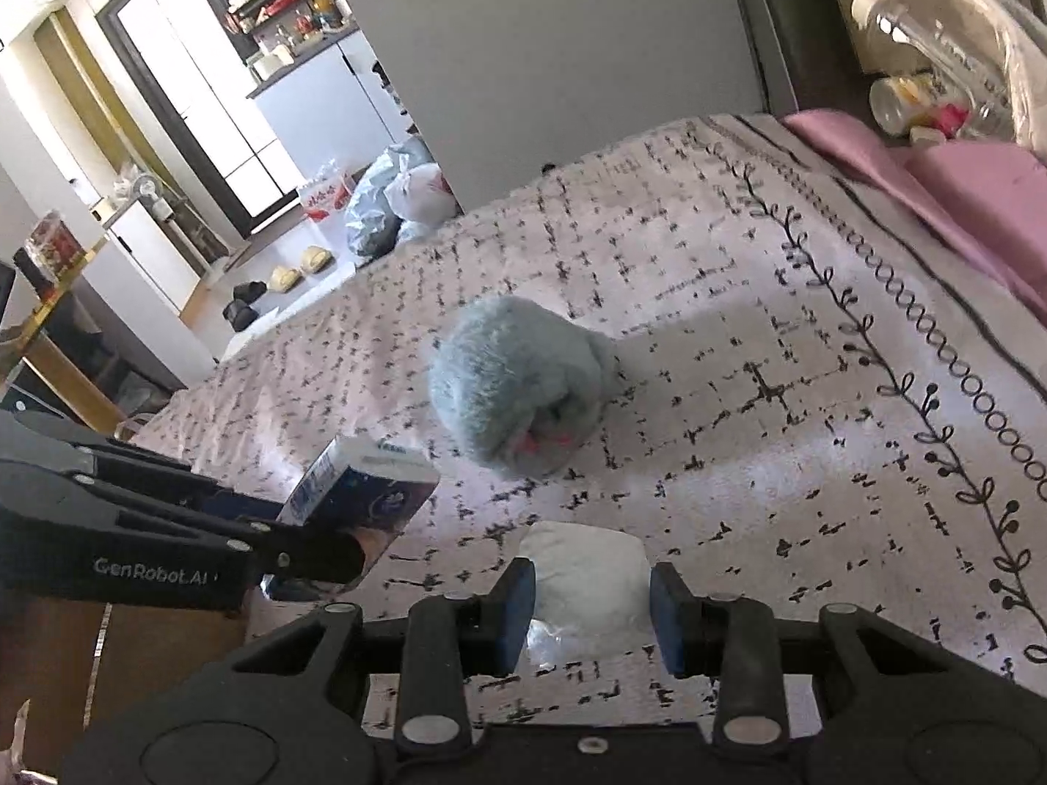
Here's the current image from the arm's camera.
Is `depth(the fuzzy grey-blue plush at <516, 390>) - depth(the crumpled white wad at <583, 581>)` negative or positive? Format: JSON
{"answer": "positive"}
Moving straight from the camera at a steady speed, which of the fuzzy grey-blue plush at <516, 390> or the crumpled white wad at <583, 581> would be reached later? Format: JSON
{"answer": "the fuzzy grey-blue plush"}
